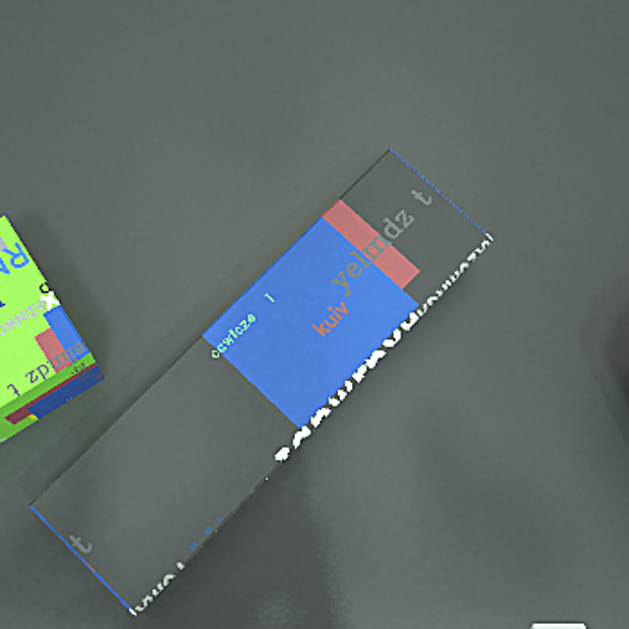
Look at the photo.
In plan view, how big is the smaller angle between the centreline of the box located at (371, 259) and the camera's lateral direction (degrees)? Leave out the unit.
47
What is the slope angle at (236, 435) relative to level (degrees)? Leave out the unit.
0
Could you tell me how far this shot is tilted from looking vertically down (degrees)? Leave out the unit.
16
